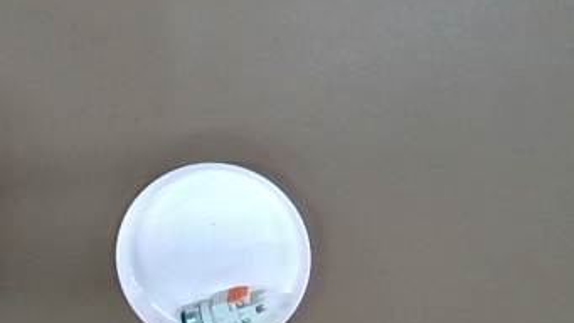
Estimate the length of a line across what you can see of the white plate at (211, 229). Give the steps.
Physical size ≈ 18.4 cm
Opposite edges: (116, 257), (310, 257)
Size in pixels = 310 - 116 = 194 px
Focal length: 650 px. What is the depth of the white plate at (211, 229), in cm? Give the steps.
Distance = focal length · physical size / size in pixels = 650 · 18.4 / 194 = 61.6 cm
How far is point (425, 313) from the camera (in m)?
0.631
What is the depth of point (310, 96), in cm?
60.6
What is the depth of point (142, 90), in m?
0.614
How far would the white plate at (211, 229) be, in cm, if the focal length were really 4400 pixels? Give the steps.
Distance = focal length · physical size / size in pixels = 4400 · 18.4 / 194 = 417.3 cm
